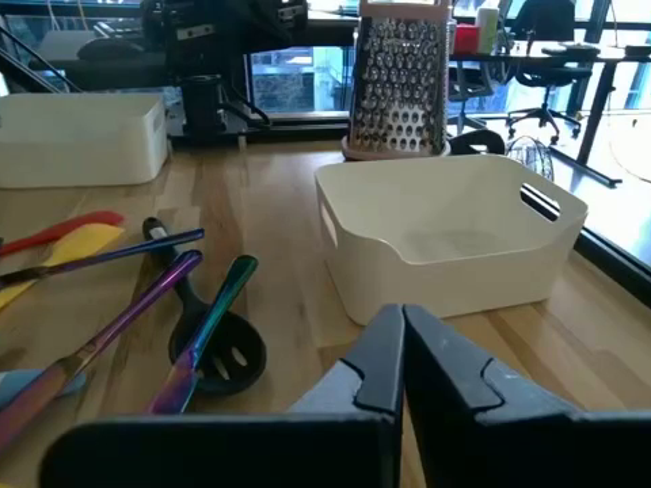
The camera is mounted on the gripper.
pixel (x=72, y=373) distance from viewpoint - 27.0cm
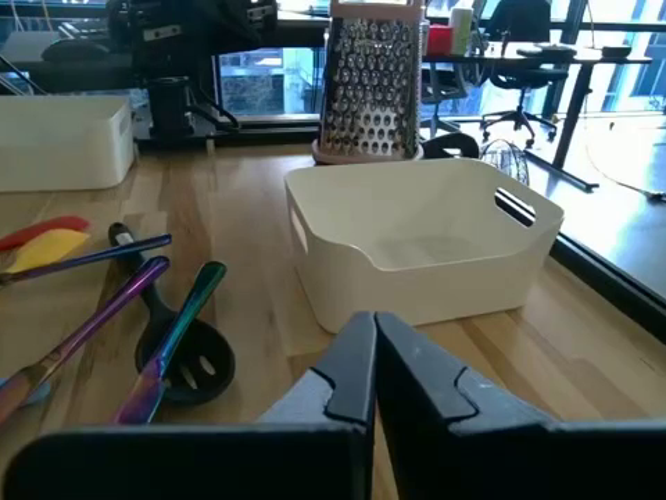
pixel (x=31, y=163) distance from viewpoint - 50.4cm
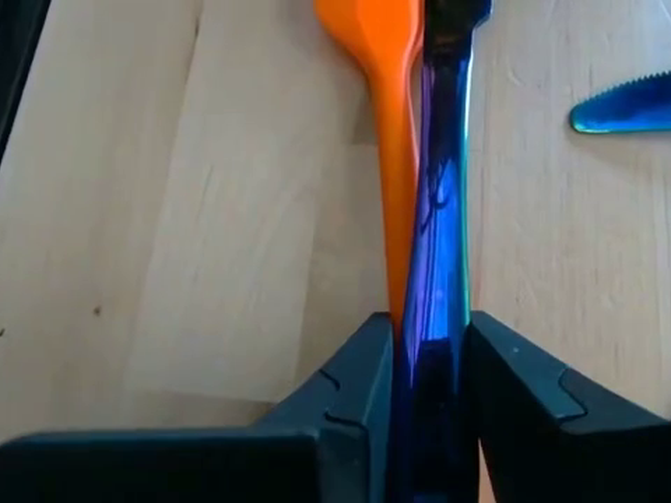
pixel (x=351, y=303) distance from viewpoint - 10.9cm
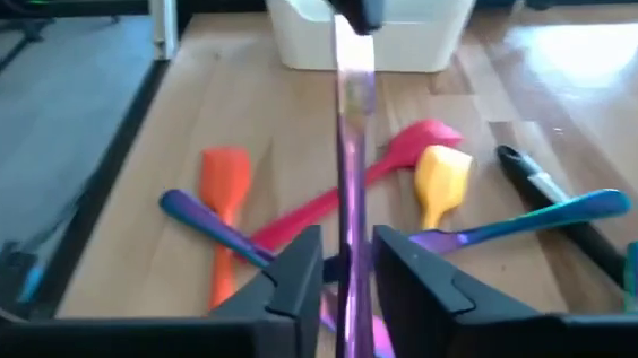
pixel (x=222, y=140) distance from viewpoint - 32.2cm
